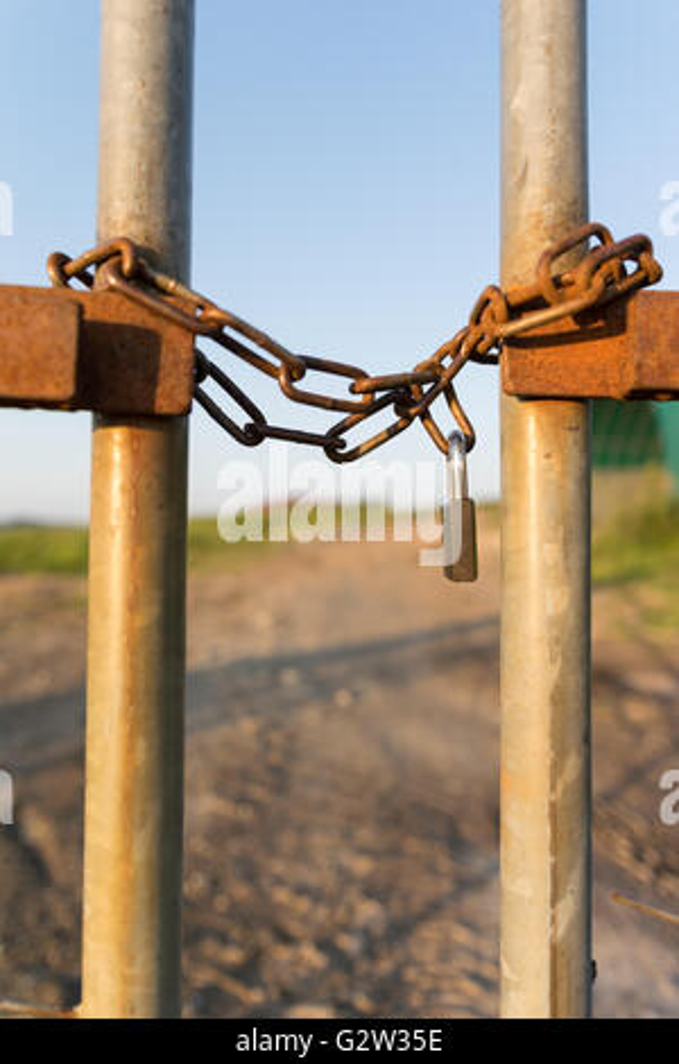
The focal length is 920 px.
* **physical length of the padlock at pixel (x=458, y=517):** 7 centimetres
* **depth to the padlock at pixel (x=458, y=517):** 45 centimetres
